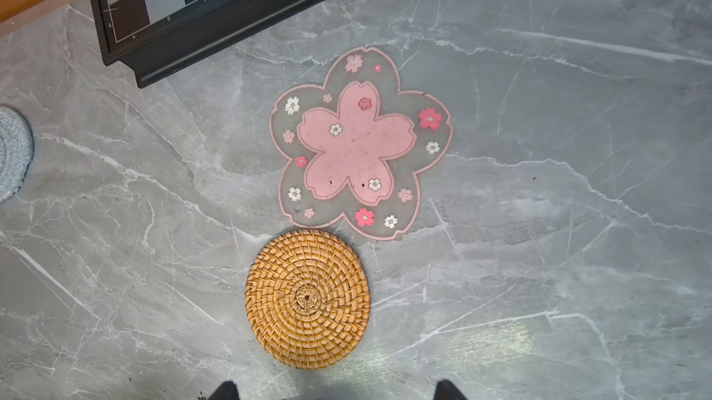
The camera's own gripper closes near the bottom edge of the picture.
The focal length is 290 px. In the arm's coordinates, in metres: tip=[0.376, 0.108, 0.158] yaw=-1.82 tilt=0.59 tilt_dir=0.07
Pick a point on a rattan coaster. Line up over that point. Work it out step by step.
Rattan coaster: pixel (308, 299)
Going straight down, the gripper lands at: (368, 314)
Offset right in the image ≈ -0.050 m
Offset up in the image ≈ 0.009 m
Image right, in the arm's axes = (cos(yaw), sin(yaw)) = (cos(-1.82), sin(-1.82)) = (-0.247, -0.969)
Image up, in the arm's axes = (-sin(yaw), cos(yaw)) = (0.969, -0.247)
Move = offset right × image right + offset up × image up = -0.050 × (-0.247, -0.969) + 0.009 × (0.969, -0.247) = (0.021, 0.046) m
Target = tip + move = (0.376, 0.108) + (0.021, 0.046) = (0.397, 0.154) m
Distance to move = √(0.021² + 0.046²) = 0.051 m
Lined up already (within 0.02 m)? 0.051 ≥ 0.02, so no
